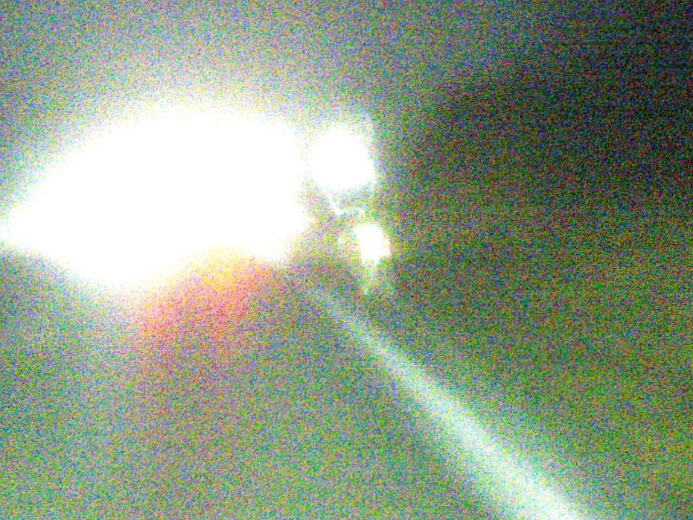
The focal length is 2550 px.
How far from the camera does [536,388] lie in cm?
2042

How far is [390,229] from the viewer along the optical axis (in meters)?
42.3

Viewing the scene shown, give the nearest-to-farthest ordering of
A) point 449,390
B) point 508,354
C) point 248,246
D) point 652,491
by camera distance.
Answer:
point 652,491, point 449,390, point 508,354, point 248,246

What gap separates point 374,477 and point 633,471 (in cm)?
197

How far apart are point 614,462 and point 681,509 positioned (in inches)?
82.1

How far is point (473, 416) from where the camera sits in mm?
17375

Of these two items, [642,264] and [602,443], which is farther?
[642,264]

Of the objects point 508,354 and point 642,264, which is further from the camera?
point 642,264

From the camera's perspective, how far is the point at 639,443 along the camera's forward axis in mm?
15846

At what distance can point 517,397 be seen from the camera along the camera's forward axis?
19.8 meters

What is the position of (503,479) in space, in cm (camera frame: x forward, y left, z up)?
(1355, -83, -115)

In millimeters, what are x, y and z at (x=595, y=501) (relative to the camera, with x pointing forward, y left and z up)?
(11712, -1135, -1093)

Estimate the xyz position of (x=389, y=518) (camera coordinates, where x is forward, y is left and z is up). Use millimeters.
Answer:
(11743, -196, -1178)

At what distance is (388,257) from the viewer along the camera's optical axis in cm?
4225

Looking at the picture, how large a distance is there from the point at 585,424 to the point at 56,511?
249 inches

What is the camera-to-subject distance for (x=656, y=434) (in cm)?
1656

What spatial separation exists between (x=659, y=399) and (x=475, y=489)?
22.3ft

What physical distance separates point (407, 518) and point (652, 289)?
23.0m

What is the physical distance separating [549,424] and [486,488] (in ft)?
14.3

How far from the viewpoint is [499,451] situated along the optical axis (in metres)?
15.2

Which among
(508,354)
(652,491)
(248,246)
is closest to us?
(652,491)

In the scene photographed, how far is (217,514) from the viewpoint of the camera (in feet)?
38.8

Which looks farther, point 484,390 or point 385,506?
point 484,390
